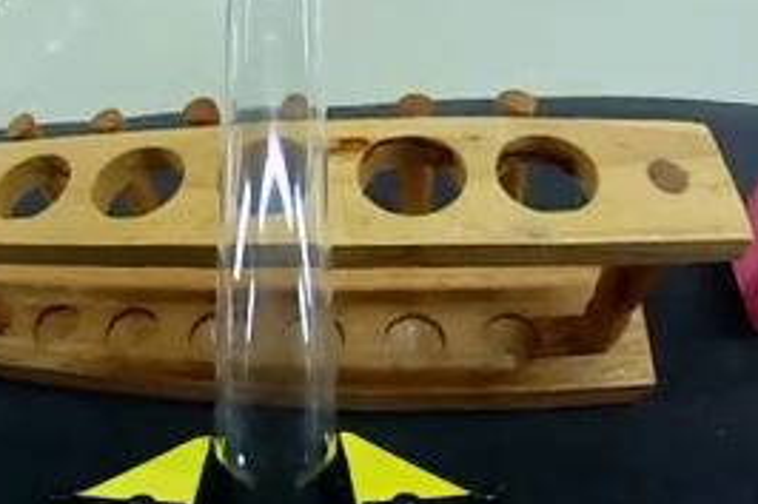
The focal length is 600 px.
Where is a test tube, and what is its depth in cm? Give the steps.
Position in the image: (274, 308)
Edges: (217, 415), (334, 415)
Size in the image = 334 - 217 = 117 px
Real size: about 1.9 cm
Depth = focal length * real size / size in the image = 600 * 1.9 / 117 = 9.7 cm
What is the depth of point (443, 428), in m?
0.17
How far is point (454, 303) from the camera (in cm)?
17.9
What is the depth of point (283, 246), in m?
0.10
